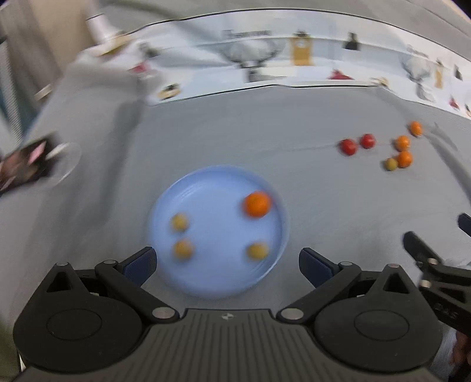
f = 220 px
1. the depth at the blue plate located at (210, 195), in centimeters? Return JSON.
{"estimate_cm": 34.4}
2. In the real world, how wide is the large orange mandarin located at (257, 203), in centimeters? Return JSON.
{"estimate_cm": 4.0}
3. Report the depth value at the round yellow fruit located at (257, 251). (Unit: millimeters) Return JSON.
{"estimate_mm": 284}
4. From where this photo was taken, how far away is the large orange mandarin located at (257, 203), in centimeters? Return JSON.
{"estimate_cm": 30.8}
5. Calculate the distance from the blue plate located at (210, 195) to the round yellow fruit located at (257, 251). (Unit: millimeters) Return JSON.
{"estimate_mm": 118}
